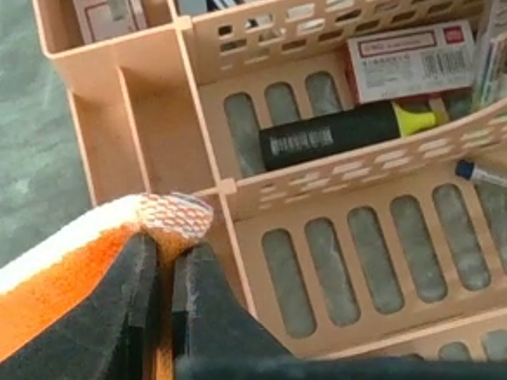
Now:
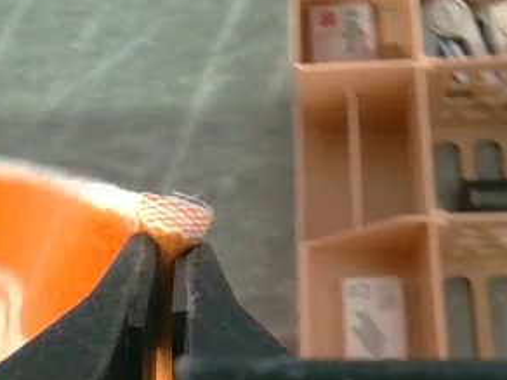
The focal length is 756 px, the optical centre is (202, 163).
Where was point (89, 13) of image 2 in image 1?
out of view
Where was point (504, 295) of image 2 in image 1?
[324, 236]
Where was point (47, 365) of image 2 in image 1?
on the gripper
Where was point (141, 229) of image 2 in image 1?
on the gripper
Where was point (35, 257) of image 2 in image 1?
out of view
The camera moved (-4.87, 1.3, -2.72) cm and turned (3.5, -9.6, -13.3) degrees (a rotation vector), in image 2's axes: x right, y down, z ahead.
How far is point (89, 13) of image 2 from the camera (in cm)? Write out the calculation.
In image 1: out of view, so can't triangulate
Estimated depth ≈ 51.4 cm
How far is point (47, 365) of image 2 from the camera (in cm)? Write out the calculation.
In image 1: it moves with the camera, so can't triangulate
Estimated depth ≈ 8.3 cm
